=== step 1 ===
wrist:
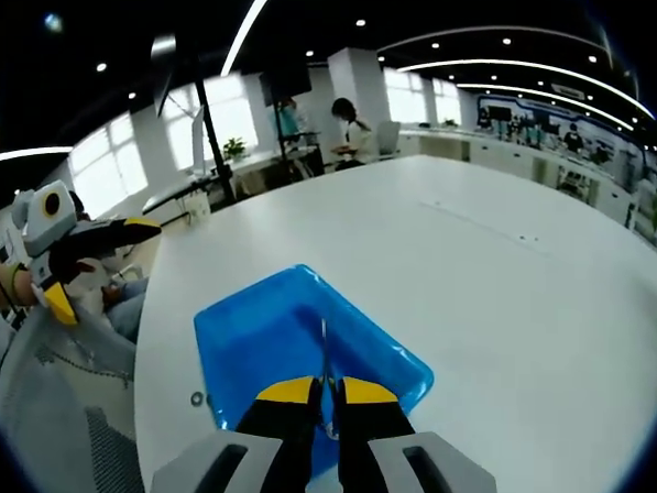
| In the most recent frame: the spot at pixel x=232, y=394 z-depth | 14 cm |
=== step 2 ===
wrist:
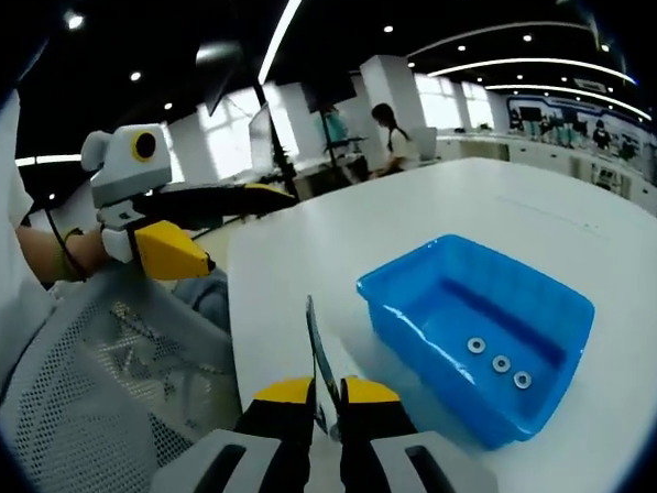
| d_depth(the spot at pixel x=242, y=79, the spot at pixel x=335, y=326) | 296 cm |
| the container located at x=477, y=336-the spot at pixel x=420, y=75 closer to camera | the container located at x=477, y=336 |
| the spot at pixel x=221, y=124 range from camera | 334 cm |
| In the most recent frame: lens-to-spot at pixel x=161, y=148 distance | 16 cm |
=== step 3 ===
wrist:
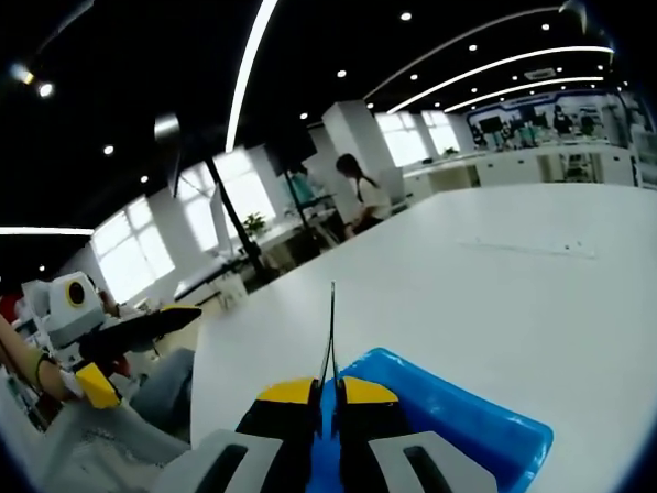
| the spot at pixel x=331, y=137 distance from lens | 406 cm |
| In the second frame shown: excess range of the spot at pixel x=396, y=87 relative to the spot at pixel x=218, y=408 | 295 cm |
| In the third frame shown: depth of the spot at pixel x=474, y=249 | 39 cm |
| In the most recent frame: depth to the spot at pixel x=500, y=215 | 48 cm |
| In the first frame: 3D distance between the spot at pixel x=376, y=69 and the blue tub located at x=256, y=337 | 441 cm |
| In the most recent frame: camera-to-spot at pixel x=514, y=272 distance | 26 cm |
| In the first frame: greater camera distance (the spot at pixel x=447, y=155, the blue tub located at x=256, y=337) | the spot at pixel x=447, y=155 |
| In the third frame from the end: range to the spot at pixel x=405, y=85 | 422 cm |
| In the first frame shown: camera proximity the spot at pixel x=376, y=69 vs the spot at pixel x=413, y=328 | the spot at pixel x=413, y=328 |
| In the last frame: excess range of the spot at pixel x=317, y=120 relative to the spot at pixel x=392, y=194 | 213 cm |
